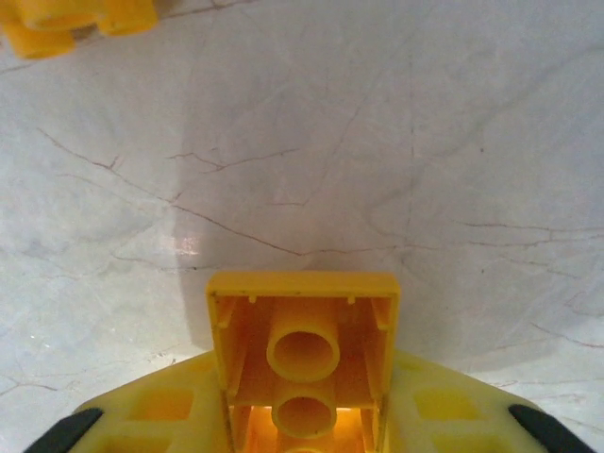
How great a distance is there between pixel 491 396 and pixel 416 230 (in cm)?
3.4

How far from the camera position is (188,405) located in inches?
2.64

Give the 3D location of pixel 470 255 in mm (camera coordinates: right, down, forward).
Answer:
(38, 6, 80)

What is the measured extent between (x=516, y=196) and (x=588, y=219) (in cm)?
1.6

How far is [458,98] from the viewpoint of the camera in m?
0.067

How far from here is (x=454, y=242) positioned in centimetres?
7.9

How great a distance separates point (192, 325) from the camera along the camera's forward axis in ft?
0.311

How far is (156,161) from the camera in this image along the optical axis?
77mm

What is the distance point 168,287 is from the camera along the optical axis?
90 millimetres

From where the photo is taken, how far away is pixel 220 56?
68mm

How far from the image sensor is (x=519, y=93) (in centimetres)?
6.6

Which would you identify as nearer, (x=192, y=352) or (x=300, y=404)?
(x=300, y=404)

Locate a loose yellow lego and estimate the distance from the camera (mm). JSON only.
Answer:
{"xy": [75, 19], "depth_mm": 57}

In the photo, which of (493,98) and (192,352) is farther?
(192,352)

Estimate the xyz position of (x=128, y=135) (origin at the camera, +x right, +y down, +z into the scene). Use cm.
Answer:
(-3.5, -1.9, 7.5)

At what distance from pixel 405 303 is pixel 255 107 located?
0.180 feet
